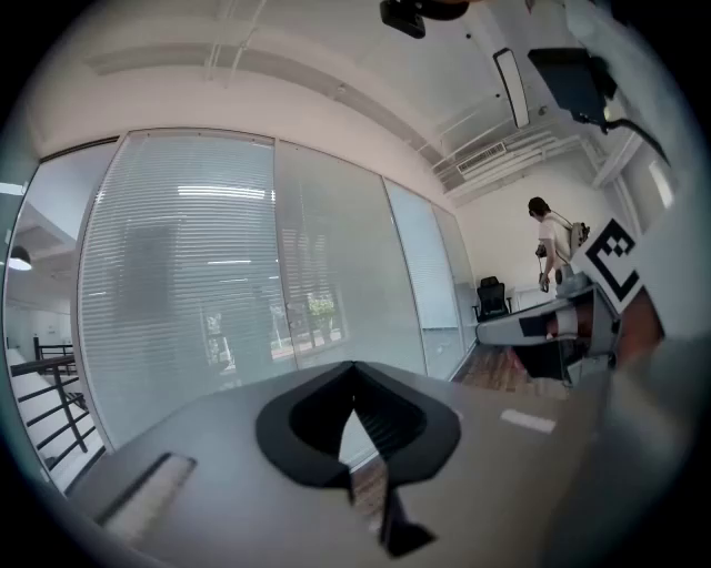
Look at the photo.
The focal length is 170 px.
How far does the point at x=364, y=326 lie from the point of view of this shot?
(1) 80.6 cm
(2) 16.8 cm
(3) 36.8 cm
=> 1
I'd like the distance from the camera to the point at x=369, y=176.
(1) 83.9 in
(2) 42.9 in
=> 2
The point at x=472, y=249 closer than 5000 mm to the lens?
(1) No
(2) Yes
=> 2
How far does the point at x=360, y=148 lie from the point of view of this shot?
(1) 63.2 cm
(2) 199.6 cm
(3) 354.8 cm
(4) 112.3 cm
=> 4
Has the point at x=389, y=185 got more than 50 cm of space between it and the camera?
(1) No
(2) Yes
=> 2
